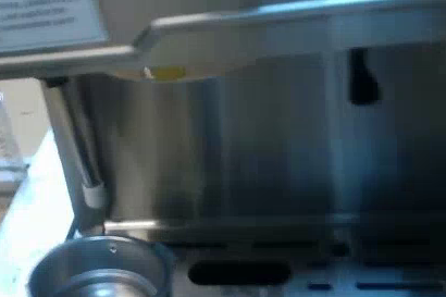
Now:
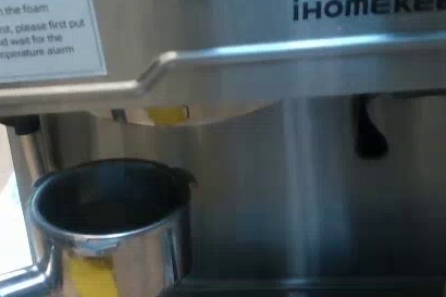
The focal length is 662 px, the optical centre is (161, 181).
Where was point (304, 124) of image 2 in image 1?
[315, 70]
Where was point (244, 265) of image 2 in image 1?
[265, 204]
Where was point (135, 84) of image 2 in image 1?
[131, 48]
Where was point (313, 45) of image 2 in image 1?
[285, 8]
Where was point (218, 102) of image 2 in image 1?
[204, 62]
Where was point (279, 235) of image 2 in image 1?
[296, 175]
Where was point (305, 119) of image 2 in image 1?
[315, 64]
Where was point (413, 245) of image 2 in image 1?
[426, 181]
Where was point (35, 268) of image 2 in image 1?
moved
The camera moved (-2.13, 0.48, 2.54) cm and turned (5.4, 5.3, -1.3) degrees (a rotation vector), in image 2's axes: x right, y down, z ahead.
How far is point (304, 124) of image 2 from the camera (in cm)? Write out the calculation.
In image 1: (315, 70)
Lens distortion: small
With the camera's turn undone = (315, 70) rotated by (-5.4, -5.3, 1.3) degrees = (252, 137)
Parallax in x = 252 - 304 = -52 px
Pixels from centre = 252 - 161 = 91 px
Depth = (focal length * move right - pixels from centre * move ahead) / parallax = (662 * (-2.13) - 91 * 2.54) / (-52) = (-1410.06 - 231.14) / (-52) = -1641.2 / (-52) = 31.6 cm
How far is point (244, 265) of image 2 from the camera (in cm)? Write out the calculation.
In image 1: (265, 204)
Lens distortion: small
With the camera's turn undone = (265, 204) rotated by (-5.4, -5.3, 1.3) degrees = (202, 268)
Parallax in x = 202 - 244 = -42 px
Pixels from centre = 202 - 161 = 41 px
Depth = (focal length * move right - pixels from centre * move ahead) / parallax = (662 * (-2.13) - 41 * 2.54) / (-42) = (-1410.06 - 104.14) / (-42) = -1514.2 / (-42) = 36.1 cm
